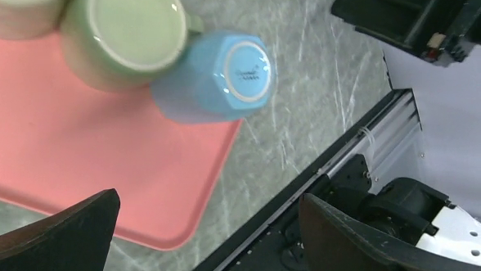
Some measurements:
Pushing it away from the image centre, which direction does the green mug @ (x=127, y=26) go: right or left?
Left.
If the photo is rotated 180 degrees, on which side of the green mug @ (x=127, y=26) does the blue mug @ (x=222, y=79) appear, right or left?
Left.
